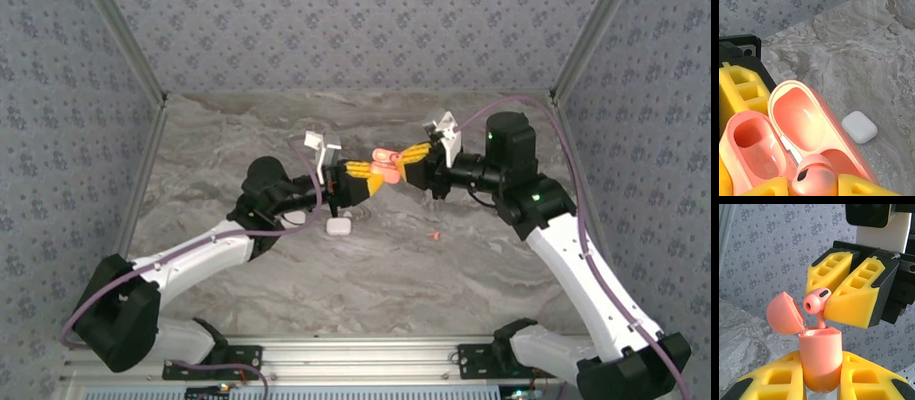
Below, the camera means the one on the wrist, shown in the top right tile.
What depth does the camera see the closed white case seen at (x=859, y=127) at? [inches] It's about 19.8 inches away.
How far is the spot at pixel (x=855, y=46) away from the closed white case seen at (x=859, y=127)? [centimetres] It's about 24.9 centimetres.
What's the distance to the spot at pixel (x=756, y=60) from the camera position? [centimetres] It's 16.6 centimetres away.
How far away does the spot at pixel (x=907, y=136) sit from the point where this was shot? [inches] Depth: 19.6 inches.
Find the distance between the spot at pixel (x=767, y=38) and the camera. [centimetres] I'd say 76.7 centimetres.
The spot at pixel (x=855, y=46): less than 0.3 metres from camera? Nope.
